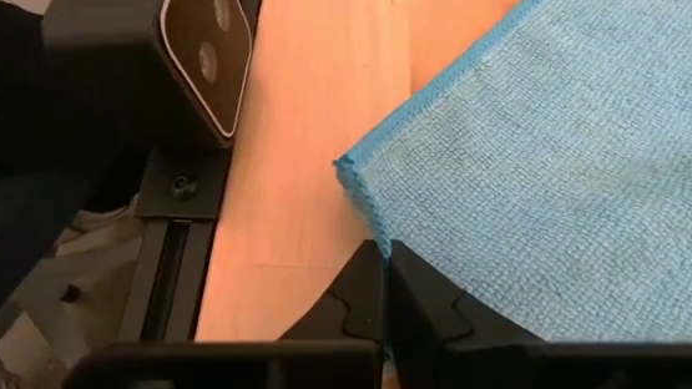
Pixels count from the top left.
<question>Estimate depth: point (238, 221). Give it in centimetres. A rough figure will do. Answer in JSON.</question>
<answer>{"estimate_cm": 12}</answer>
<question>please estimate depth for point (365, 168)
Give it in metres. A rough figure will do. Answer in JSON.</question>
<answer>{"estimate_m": 0.12}</answer>
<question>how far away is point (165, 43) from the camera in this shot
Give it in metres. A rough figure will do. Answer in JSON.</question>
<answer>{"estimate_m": 0.09}</answer>
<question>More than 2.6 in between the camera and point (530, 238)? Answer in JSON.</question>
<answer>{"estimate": true}</answer>
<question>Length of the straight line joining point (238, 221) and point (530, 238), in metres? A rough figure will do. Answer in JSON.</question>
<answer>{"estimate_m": 0.08}</answer>
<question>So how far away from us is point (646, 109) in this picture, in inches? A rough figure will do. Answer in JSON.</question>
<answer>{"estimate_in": 5}</answer>
